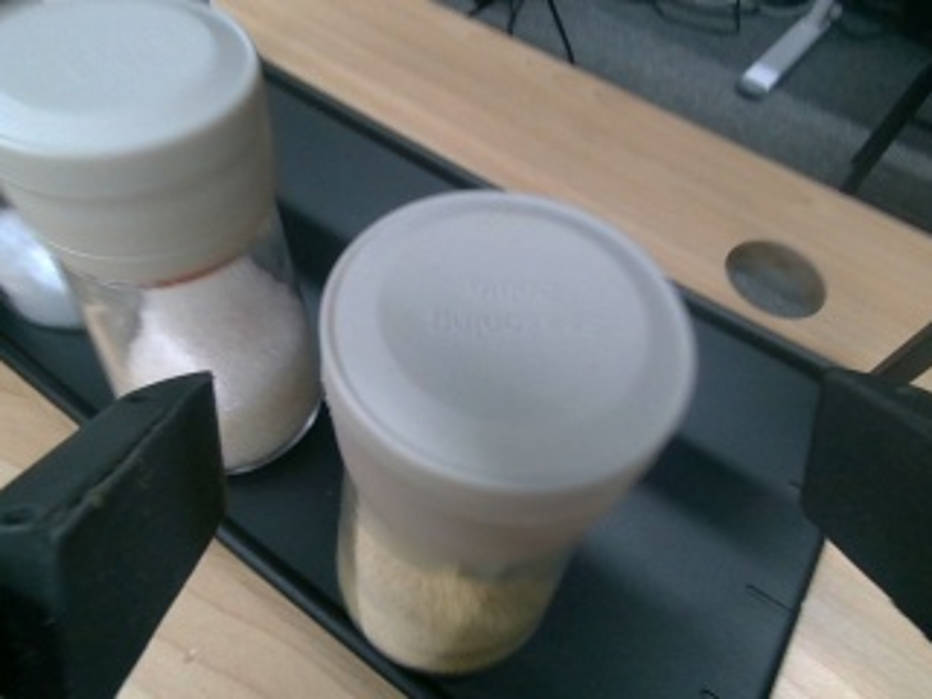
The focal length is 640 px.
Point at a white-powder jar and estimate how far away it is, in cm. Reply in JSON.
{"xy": [167, 246], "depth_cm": 12.4}
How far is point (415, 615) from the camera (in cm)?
15.2
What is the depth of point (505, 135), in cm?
35.4
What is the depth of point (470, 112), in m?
0.363
